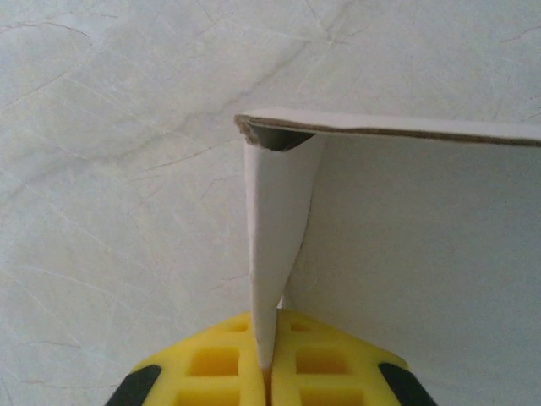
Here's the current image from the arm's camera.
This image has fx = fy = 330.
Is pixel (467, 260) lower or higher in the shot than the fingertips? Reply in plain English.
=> In the shot, pixel (467, 260) appears higher than the fingertips.
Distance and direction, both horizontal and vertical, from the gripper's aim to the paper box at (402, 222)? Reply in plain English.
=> Shift it 2.0 inches to the right and 0.4 inches up.
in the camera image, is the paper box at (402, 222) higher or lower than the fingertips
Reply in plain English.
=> In the camera image, the paper box at (402, 222) appears higher than the fingertips.
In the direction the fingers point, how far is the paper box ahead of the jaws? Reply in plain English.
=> Close to 1.7 inches.
